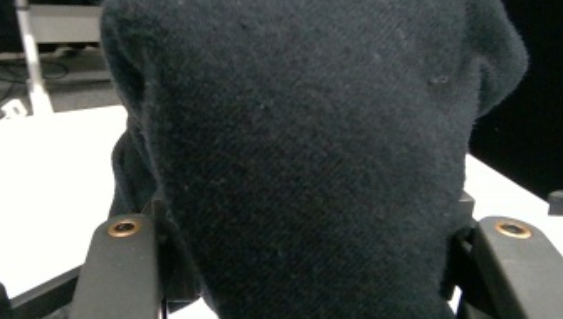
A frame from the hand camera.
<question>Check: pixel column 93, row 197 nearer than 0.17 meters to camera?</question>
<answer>no</answer>
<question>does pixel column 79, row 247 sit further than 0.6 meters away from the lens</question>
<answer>no</answer>
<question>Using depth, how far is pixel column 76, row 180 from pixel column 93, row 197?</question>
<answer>The estimated distance from pixel column 93, row 197 to pixel column 76, row 180 is 0.030 meters.</answer>
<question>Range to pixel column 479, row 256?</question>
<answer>Pixel column 479, row 256 lies at roughly 0.068 meters from the camera.</answer>
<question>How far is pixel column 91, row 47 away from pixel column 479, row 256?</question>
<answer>The direct distance between pixel column 91, row 47 and pixel column 479, row 256 works out to 2.335 meters.</answer>
